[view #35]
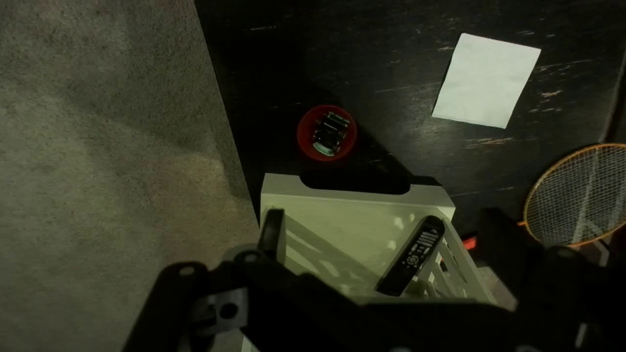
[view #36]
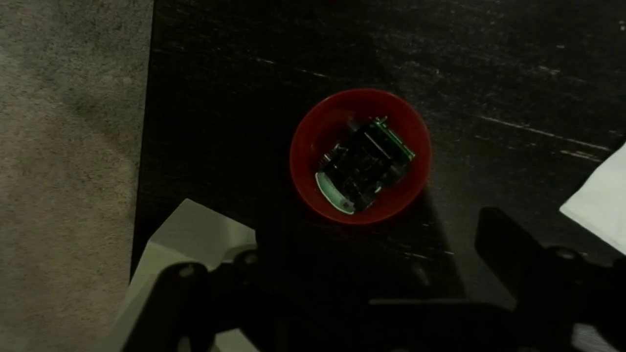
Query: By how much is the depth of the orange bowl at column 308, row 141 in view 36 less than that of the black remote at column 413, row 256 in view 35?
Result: 47.7 cm
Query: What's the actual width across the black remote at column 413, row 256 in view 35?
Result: ~6.2 cm
